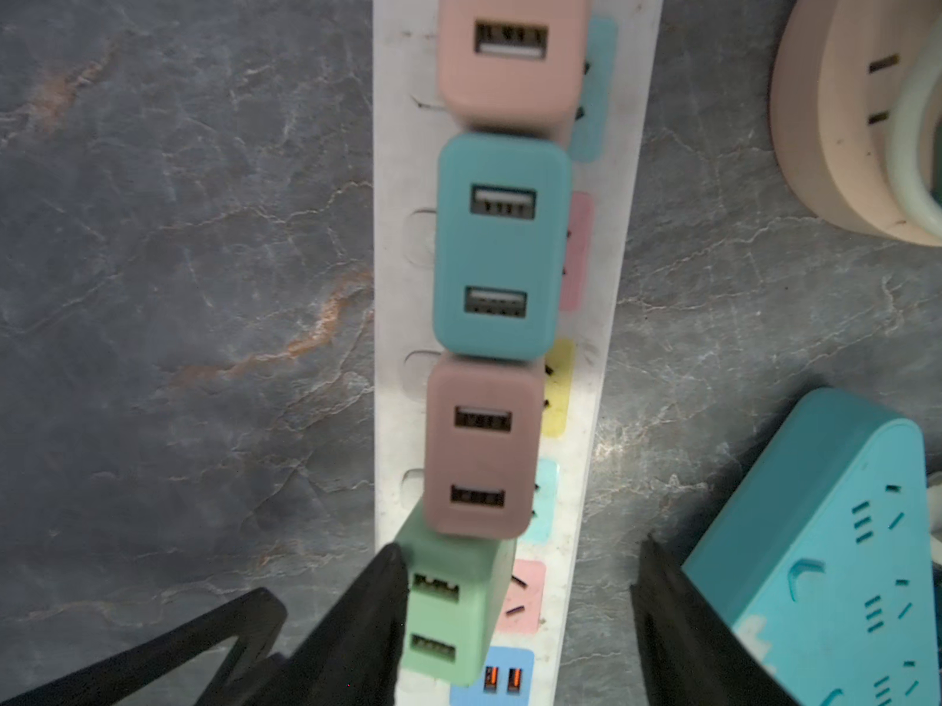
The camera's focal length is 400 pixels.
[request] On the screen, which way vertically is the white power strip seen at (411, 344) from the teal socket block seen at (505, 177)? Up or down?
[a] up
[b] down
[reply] [b]
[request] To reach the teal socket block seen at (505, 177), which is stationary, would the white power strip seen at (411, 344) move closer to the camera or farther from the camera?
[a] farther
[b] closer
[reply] [b]
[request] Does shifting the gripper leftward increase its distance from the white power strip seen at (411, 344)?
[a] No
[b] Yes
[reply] [a]
